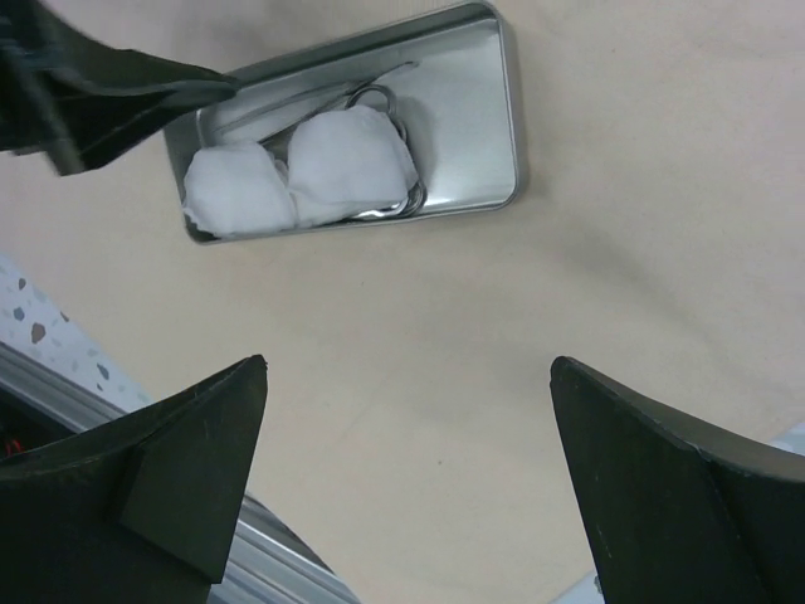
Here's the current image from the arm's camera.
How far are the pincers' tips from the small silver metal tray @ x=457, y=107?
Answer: ~6.1 in.
